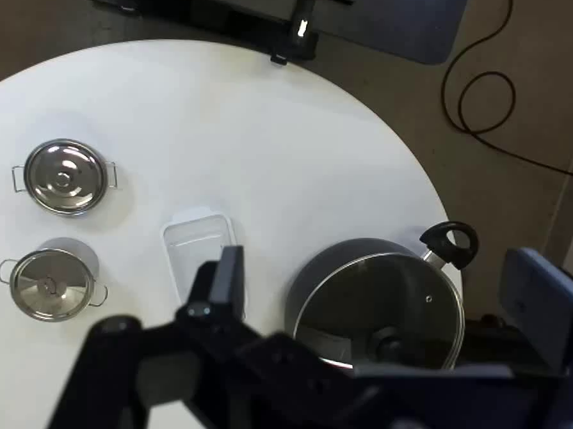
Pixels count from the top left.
So which is further, the spot at pixel (145,337) or the spot at pixel (504,162)?
=> the spot at pixel (504,162)
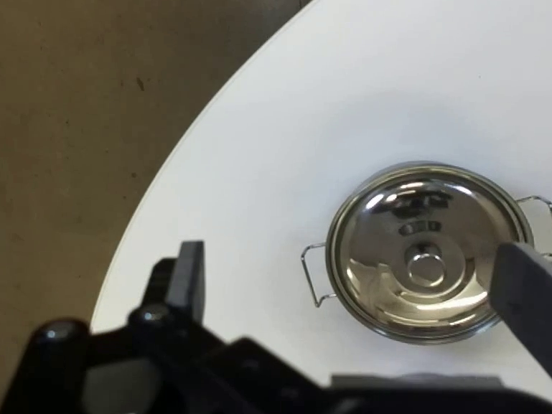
So which is further, the spot at pixel (535,259) or the spot at pixel (104,188)?
=> the spot at pixel (104,188)
